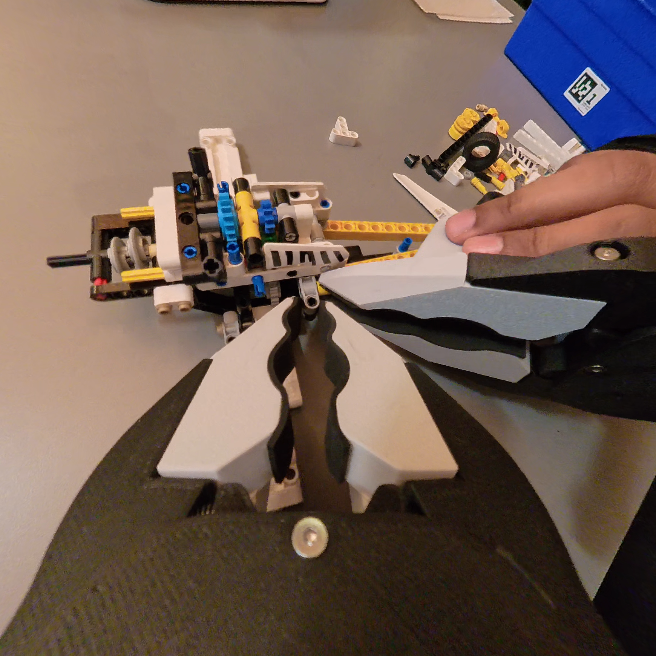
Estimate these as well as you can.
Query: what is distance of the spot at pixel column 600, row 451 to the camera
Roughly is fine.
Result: approximately 8 in
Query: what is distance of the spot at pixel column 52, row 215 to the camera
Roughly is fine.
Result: approximately 6 in
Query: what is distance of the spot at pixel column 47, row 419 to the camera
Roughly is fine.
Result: approximately 5 in
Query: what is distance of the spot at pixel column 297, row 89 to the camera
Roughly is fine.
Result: approximately 10 in
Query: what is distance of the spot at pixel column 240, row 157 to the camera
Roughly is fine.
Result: approximately 8 in
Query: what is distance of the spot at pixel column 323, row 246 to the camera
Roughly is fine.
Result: approximately 5 in
